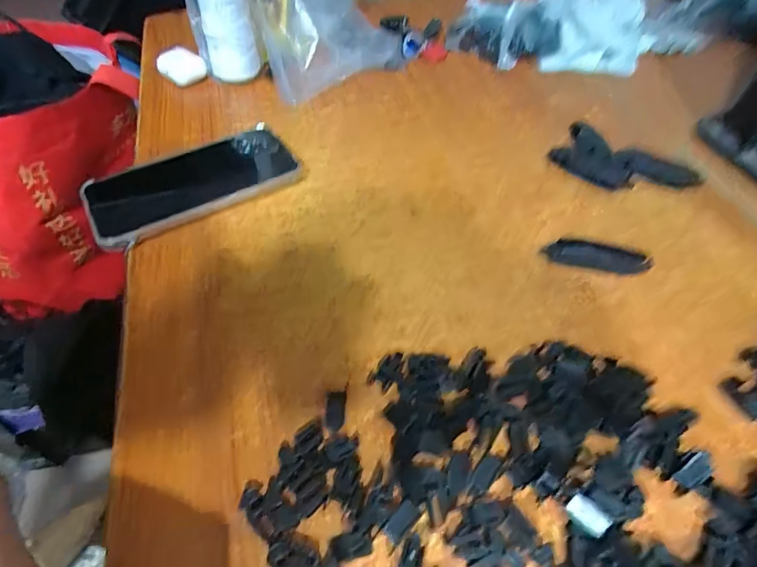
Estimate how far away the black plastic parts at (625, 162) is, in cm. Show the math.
Opposite edges: (569, 127), (701, 183)
Physical size across the view ≈ 13.1 cm
Size in pixels = sqrt((701 - 569)^2 + (183 - 127)^2) = 143 px
Focal length ≈ 440 px
Depth = focal length * physical size / size in pixels = 440 * 13.1 / 143 = 40.3 cm
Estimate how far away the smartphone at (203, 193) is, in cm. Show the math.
Opposite edges: (89, 224), (296, 157)
Physical size across the view ≈ 18.2 cm
Size in pixels = sqrt((296 - 89)^2 + (224 - 157)^2) = 218 px
Depth = focal length * physical size / size in pixels = 440 * 18.2 / 218 = 36.7 cm
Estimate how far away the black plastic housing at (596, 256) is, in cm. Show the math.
Opposite edges: (541, 248), (652, 266)
Physical size across the view ≈ 8.4 cm
Size in pixels = sqrt((652 - 541)^2 + (266 - 248)^2) = 112 px
Depth = focal length * physical size / size in pixels = 440 * 8.4 / 112 = 33.0 cm
